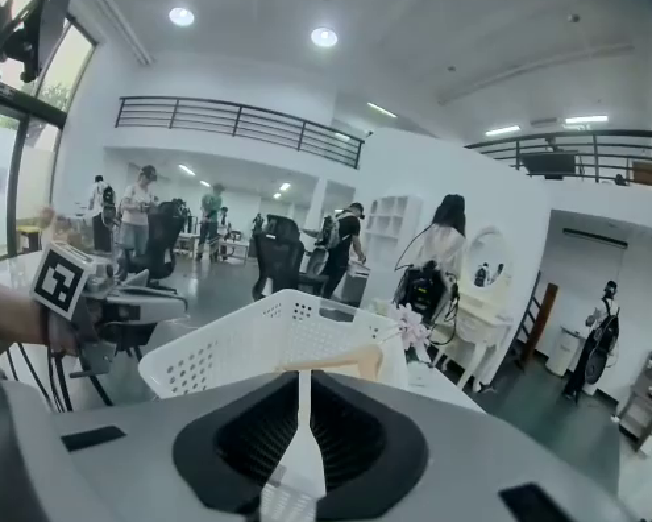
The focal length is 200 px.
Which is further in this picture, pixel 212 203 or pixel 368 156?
pixel 368 156

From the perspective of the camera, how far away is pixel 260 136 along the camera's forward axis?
3755 mm

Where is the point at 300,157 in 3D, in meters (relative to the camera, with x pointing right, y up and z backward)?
(-0.507, 2.252, -4.049)

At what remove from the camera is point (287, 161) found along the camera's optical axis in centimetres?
397.4

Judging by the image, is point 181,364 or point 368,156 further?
point 368,156

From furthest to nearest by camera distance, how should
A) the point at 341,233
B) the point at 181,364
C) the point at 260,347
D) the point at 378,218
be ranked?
the point at 378,218 → the point at 341,233 → the point at 260,347 → the point at 181,364

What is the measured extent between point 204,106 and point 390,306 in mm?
5088

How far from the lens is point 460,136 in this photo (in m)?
5.417

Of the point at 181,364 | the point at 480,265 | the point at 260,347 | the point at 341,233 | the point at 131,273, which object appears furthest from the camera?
the point at 341,233

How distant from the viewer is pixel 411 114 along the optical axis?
4.764 meters

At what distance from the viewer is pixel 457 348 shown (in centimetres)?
175.1

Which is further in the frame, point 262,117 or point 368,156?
point 368,156

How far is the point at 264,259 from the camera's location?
151.8 centimetres

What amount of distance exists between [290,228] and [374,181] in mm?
3144

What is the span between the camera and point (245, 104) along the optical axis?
3.465 m

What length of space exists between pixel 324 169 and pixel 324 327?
443.7cm

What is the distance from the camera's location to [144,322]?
0.172 m

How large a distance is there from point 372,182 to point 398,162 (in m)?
0.769

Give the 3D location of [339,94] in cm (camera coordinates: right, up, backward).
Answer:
(43.8, 435.3, -440.3)

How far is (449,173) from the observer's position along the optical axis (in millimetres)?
2330

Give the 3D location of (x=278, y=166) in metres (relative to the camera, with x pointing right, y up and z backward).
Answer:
(-0.970, 2.010, -3.935)

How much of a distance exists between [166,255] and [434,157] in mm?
3592

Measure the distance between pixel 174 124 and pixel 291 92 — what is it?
2.649 metres
